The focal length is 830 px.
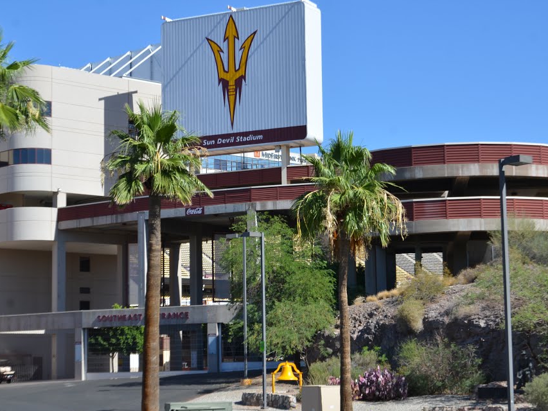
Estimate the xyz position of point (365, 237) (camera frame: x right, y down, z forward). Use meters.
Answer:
(3.06, 1.07, 27.69)

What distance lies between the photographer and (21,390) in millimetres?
51371

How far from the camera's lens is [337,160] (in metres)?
27.6

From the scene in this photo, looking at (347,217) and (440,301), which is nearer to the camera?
(347,217)

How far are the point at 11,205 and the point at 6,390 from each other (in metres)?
21.3

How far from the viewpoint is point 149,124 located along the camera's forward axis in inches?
981

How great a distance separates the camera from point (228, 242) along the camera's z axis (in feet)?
167

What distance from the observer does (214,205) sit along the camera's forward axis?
5693 cm

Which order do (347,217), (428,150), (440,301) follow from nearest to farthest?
(347,217) < (440,301) < (428,150)

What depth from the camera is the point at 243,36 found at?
188ft

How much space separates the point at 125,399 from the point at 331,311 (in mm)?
11680

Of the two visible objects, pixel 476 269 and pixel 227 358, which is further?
pixel 227 358

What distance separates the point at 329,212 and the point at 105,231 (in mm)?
45694

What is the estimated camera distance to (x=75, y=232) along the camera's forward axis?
218 feet

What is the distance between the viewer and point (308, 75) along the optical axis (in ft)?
179

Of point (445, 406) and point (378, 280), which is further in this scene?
point (378, 280)

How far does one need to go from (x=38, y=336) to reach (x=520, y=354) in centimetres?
4992

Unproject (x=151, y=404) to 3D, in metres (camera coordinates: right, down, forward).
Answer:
(-3.22, 5.25, 21.88)

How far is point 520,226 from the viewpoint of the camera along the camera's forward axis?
44.4m

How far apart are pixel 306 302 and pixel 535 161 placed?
16579 mm

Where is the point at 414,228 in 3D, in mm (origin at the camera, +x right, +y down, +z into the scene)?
(8307, 1346, 48723)

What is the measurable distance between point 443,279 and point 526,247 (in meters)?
4.73

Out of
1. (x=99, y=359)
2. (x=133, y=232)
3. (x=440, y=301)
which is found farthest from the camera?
(x=133, y=232)
